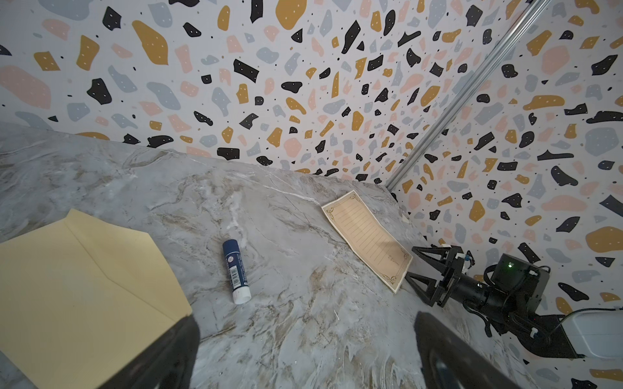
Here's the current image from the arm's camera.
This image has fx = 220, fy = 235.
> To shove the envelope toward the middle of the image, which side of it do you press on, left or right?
Left
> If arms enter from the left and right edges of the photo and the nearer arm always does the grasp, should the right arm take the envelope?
No
